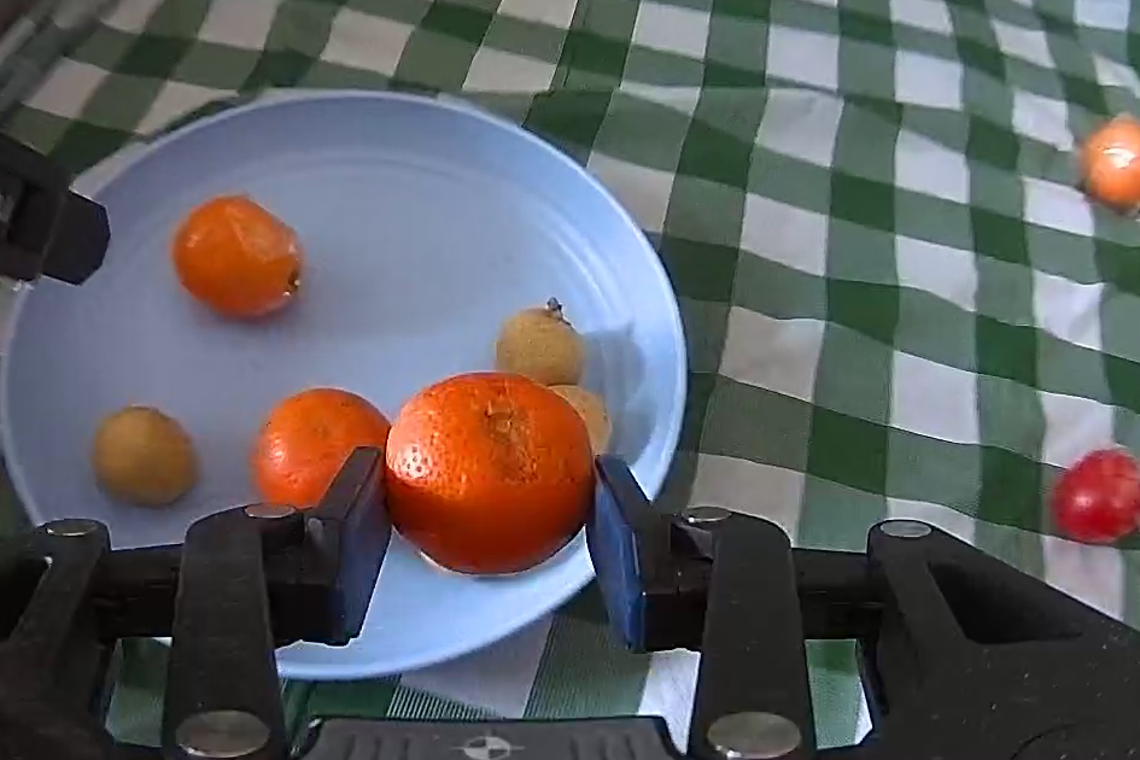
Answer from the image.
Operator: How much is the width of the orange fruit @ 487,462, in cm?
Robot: 3.0 cm wide.
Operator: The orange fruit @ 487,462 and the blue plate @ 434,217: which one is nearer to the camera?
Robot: The orange fruit is nearer the lens.
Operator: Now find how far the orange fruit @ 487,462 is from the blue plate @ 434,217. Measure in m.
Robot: approx 0.181 m
